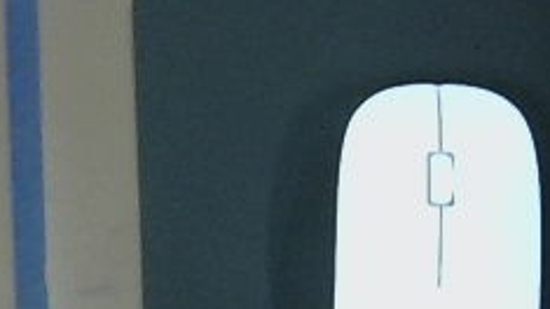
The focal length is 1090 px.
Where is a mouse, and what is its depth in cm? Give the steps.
Pixel: (438, 169)
Opposite edges: (335, 275), (539, 275)
Apparent size = 539 - 335 = 204 px
Actual size: about 5.8 cm
Depth = focal length * actual size / apparent size = 1090 * 5.8 / 204 = 31.0 cm
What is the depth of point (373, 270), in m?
0.310
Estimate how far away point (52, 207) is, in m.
0.328
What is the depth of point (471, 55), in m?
0.321
